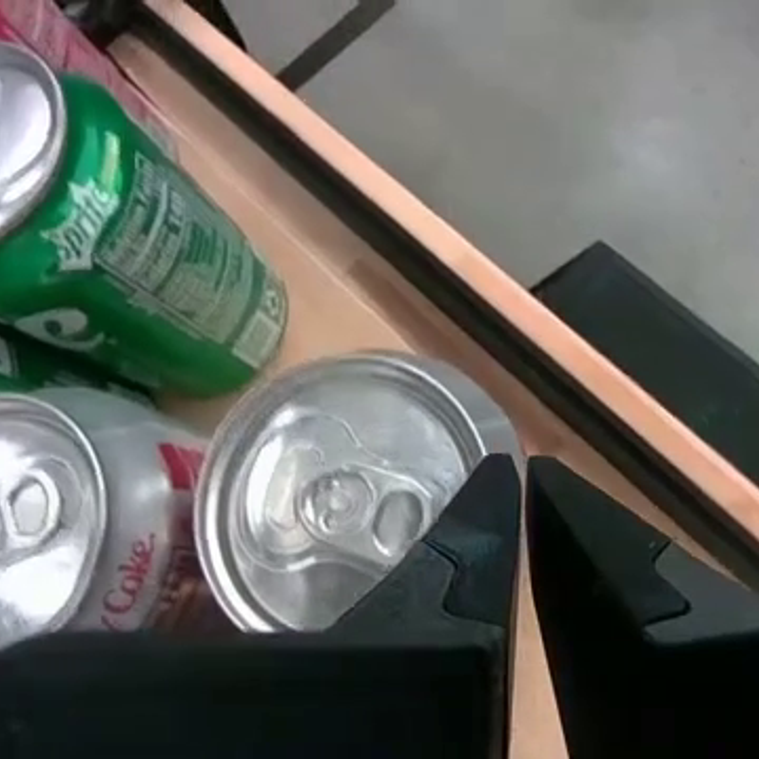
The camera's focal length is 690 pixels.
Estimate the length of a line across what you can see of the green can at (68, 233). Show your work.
Actual size ≈ 5.9 cm
Opposite edges: (22, 330), (126, 116)
Size in pixels = √((126 - 22)² + (330 - 116)²) = 238 px
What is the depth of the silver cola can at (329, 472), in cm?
12.0
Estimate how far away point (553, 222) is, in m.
1.370
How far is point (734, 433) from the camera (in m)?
0.711
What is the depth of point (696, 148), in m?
1.368
